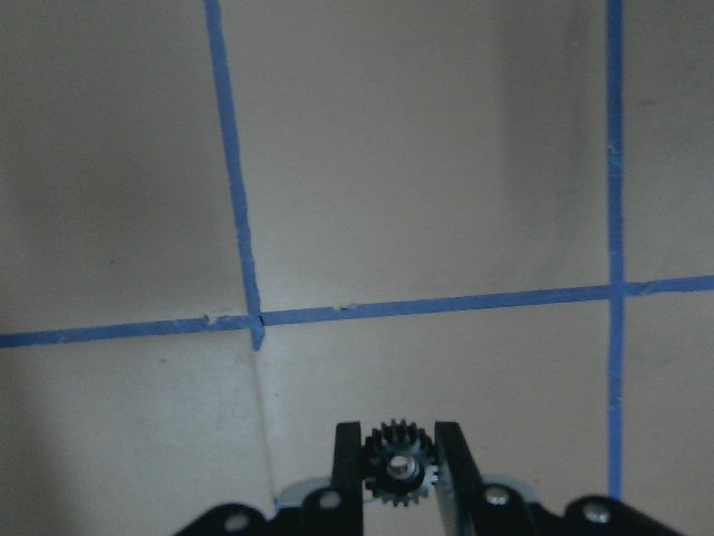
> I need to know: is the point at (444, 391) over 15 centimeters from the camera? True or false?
true
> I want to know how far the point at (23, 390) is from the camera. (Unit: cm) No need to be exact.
38
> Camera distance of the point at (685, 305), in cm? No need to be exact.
35
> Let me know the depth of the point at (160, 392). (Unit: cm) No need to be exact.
37
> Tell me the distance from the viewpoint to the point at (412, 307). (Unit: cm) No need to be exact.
36
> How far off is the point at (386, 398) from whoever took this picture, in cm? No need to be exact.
37
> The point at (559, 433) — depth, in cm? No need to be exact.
37
